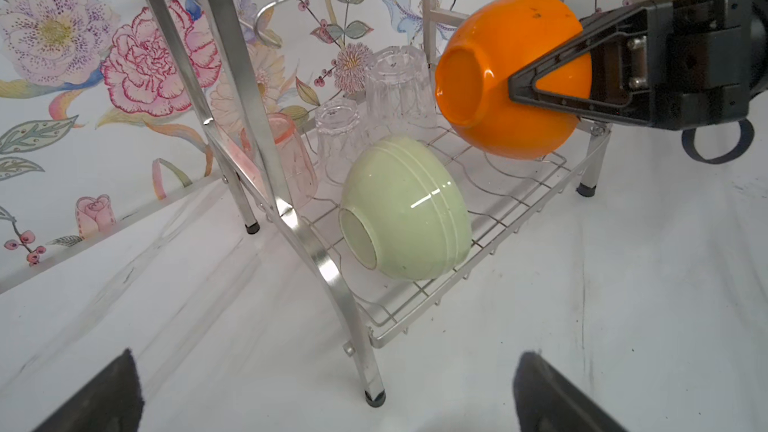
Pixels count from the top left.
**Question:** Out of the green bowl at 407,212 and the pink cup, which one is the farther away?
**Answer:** The pink cup.

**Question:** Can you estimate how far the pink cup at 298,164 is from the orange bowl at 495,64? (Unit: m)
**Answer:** About 0.218 meters.

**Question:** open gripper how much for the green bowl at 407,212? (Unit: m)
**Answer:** About 0.088 meters.

